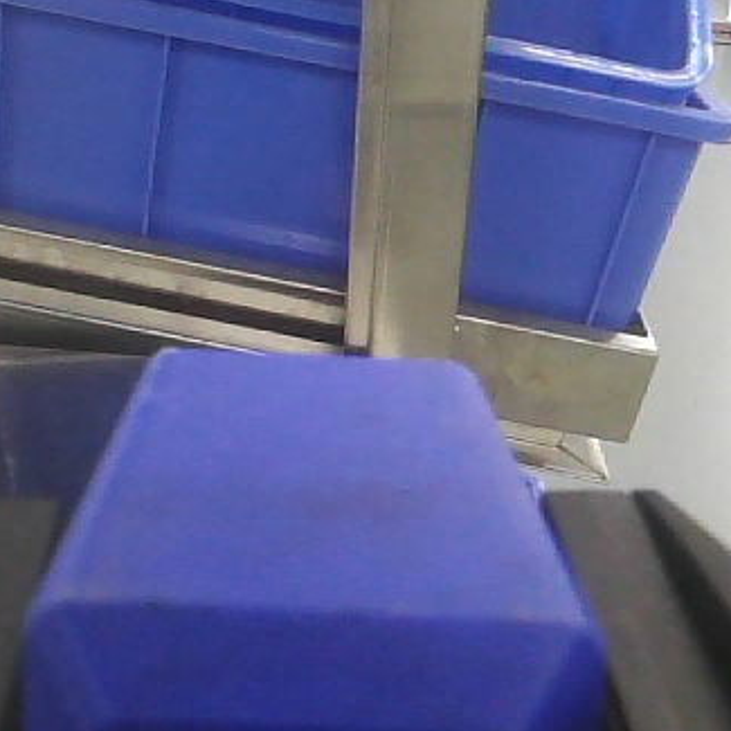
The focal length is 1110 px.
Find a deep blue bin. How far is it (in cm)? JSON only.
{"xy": [313, 630], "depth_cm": 7.7}
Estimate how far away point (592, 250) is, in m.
0.662
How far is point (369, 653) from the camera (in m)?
0.076
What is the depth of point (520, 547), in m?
0.086
